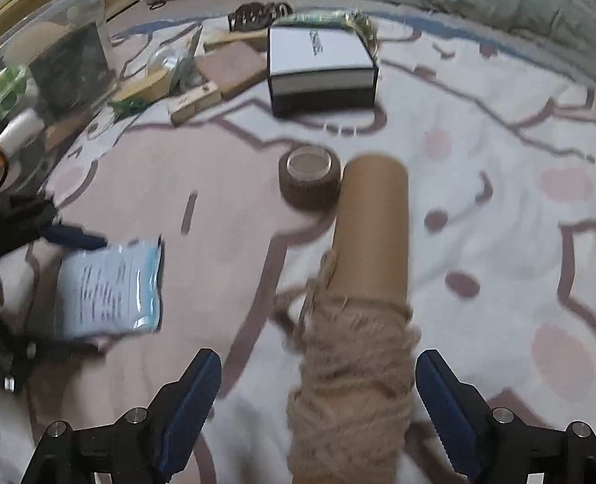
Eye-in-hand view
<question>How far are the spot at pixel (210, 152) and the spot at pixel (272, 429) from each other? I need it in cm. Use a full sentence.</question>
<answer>The estimated distance from the spot at pixel (272, 429) to the spot at pixel (210, 152) is 21.6cm.</answer>
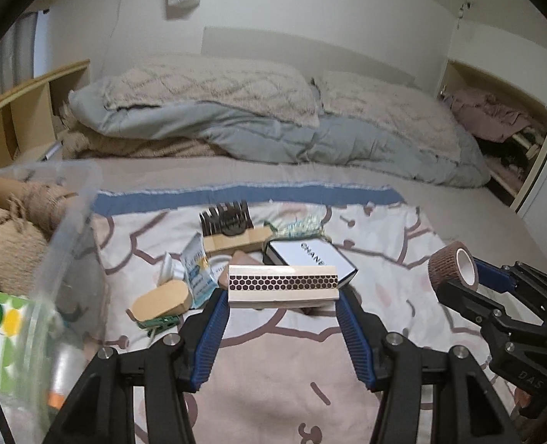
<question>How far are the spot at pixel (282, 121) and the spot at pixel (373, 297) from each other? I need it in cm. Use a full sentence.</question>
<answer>The estimated distance from the spot at pixel (373, 297) to the spot at pixel (282, 121) is 54.2cm.</answer>
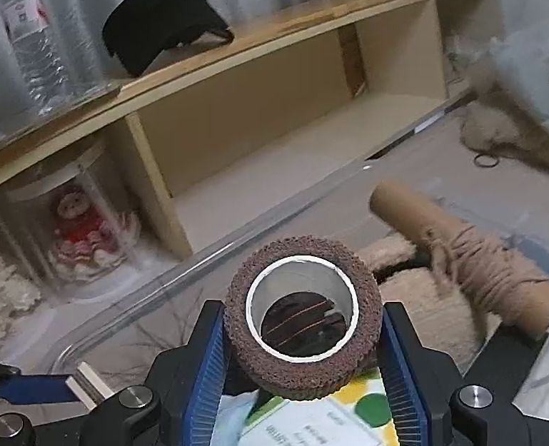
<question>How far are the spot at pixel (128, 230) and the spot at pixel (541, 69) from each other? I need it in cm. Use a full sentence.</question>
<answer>The estimated distance from the spot at pixel (541, 69) to the spot at pixel (128, 230) is 74.1cm.</answer>
